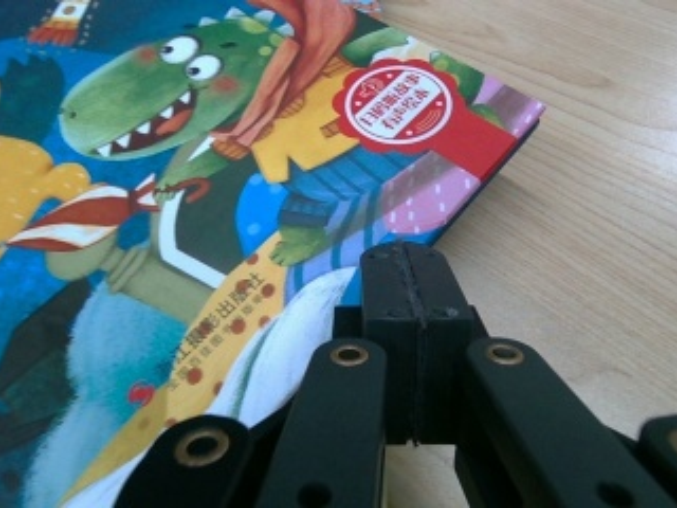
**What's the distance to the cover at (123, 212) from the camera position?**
5.1in

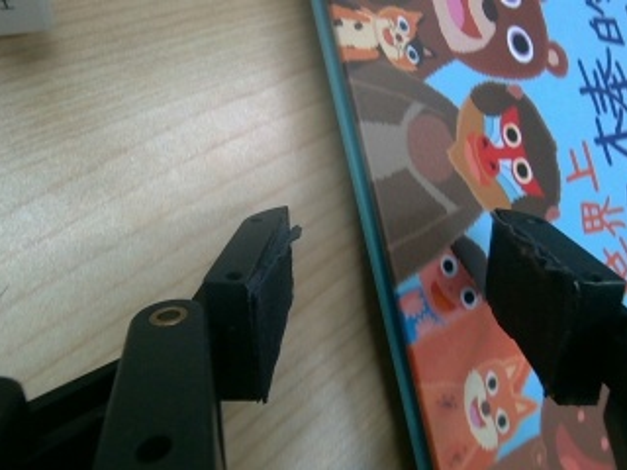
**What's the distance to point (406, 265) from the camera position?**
3.6in

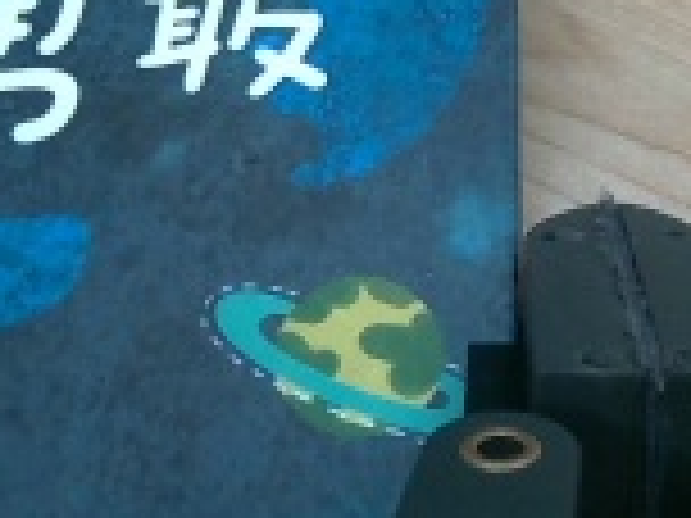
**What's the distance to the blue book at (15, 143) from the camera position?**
4.6in

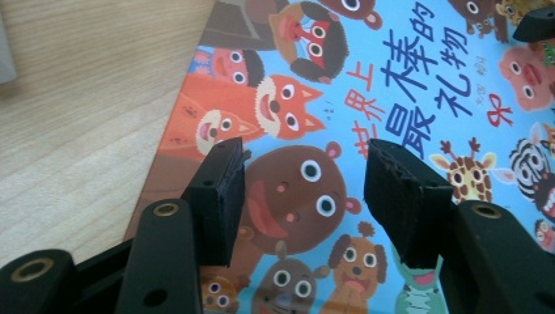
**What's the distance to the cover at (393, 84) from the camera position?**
5.9in

